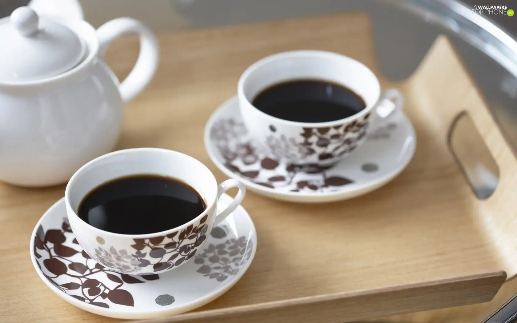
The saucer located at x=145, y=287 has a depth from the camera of 55.0 cm.
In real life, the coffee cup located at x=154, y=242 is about 11.0 cm long.
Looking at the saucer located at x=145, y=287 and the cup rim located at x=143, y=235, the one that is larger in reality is the saucer.
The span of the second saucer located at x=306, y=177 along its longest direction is 15.1 cm.
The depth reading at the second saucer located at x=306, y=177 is 65.5 cm.
